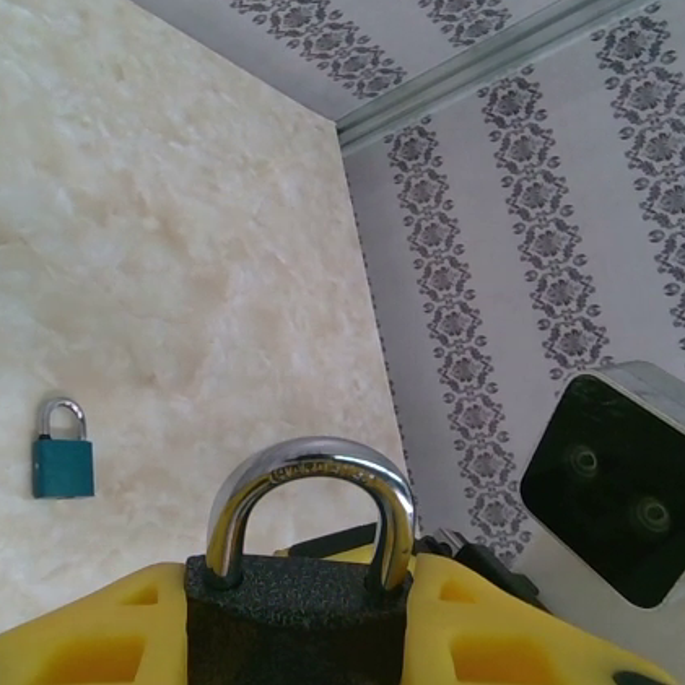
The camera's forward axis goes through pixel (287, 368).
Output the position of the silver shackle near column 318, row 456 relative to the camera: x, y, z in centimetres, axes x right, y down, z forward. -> (0.4, 1.0, 7.5)
